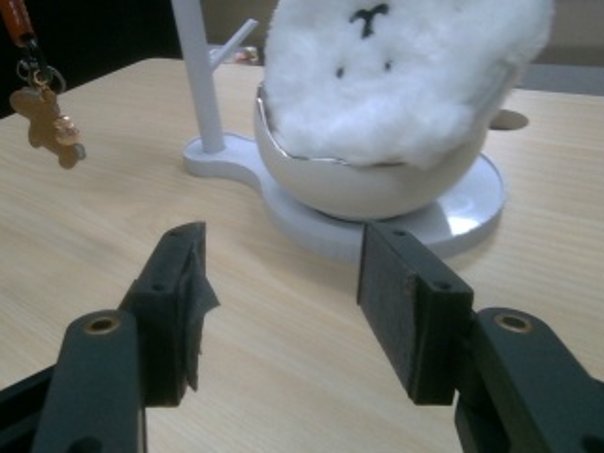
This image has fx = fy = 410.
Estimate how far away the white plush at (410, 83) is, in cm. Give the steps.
True span ≈ 13.0 cm
Edge pixels: (265, 83), (512, 83)
Span in the image = 512 - 265 = 247 px
Distance = focal length · true span / span in the image = 410 · 13.0 / 247 = 21.6 cm
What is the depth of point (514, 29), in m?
0.158
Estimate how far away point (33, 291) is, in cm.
26.5
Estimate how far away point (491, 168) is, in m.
0.288
